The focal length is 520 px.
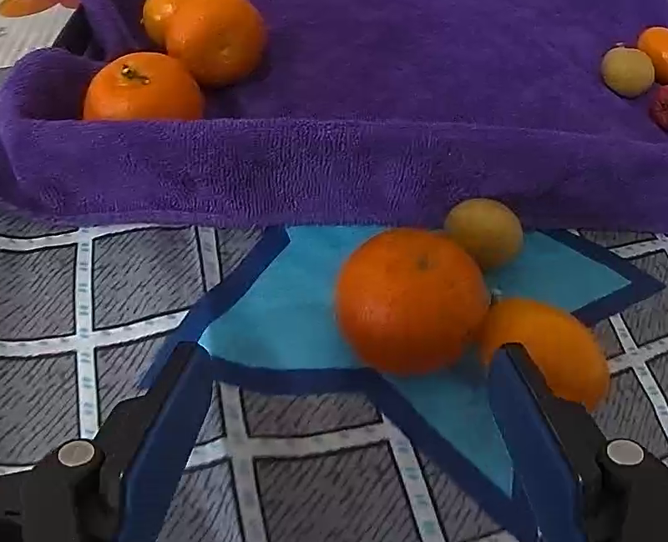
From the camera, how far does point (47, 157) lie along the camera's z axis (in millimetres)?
136

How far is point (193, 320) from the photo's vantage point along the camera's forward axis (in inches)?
5.58

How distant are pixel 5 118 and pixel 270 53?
0.385 ft

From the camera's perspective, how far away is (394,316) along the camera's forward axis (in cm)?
12.4

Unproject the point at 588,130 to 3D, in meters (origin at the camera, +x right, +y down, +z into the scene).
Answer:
(0.112, -0.060, 0.200)

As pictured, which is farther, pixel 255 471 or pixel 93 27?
pixel 93 27

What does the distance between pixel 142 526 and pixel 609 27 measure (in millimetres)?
334

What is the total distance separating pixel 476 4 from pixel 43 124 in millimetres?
233

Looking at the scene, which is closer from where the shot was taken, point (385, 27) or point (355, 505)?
point (355, 505)

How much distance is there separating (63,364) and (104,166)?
5.9 centimetres

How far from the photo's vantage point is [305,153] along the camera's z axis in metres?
0.142

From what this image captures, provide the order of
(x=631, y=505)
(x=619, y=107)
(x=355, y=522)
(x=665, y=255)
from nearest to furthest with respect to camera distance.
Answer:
(x=631, y=505), (x=355, y=522), (x=665, y=255), (x=619, y=107)

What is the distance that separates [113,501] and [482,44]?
241mm

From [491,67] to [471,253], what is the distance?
0.117 m

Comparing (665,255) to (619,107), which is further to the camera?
(619,107)

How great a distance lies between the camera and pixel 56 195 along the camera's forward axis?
0.480 ft

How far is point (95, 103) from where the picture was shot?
143mm

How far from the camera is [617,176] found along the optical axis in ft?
0.503

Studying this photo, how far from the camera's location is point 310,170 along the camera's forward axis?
0.478 ft

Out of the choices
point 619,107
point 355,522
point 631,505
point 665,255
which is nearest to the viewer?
point 631,505

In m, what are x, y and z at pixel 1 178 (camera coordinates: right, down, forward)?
(-0.113, -0.028, 0.145)

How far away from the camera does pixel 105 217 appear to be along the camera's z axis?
154 mm

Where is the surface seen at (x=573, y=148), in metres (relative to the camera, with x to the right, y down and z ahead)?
(0.076, -0.037, 0.147)
